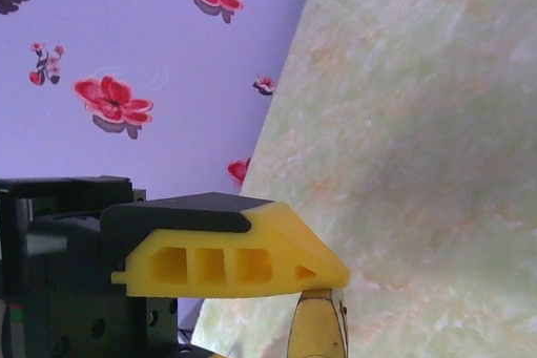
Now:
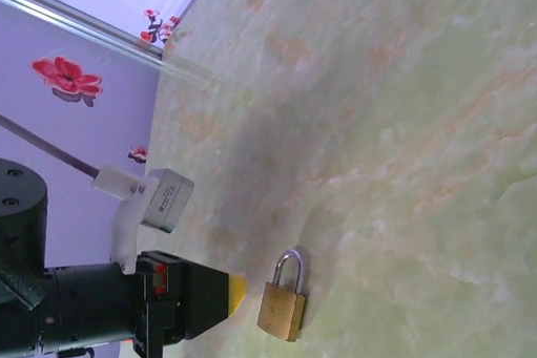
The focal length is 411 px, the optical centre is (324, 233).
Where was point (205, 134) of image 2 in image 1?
[355, 95]
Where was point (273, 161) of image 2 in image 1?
[449, 167]
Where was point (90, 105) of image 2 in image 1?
[227, 21]
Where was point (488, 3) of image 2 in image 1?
out of view
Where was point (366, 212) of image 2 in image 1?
out of view
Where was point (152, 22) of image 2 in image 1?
out of view
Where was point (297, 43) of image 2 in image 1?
[523, 20]
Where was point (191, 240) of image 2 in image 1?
[314, 213]
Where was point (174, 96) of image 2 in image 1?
[322, 33]
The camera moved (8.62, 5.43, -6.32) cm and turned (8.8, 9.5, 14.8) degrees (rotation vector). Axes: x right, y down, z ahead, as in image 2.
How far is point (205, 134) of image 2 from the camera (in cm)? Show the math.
In image 1: (355, 95)
Lens distortion: small
Without the rotation = (355, 95) rotated by (-8.8, -9.5, -14.8) degrees = (260, 166)
Disparity in x = 260 - 205 = 55 px
Pixels from centre = 260 - 324 = -64 px
Depth = (focal length * move right - pixels from centre * move ahead) / disparity = (411 * 8.62 - (-64) * (-6.32)) / 55 = (3542.82 - 404.48) / 55 = 3138.34 / 55 = 57.1 cm
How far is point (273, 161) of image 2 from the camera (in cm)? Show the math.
In image 1: (449, 167)
Lens distortion: small
Without the rotation = (449, 167) rotated by (-8.8, -9.5, -14.8) degrees = (365, 212)
Disparity in x = 365 - 273 = 92 px
Pixels from centre = 365 - 324 = 41 px
Depth = (focal length * move right - pixels from centre * move ahead) / disparity = (411 * 8.62 - 41 * (-6.32)) / 92 = (3542.82 - (-259.12)) / 92 = 3801.94 / 92 = 41.3 cm
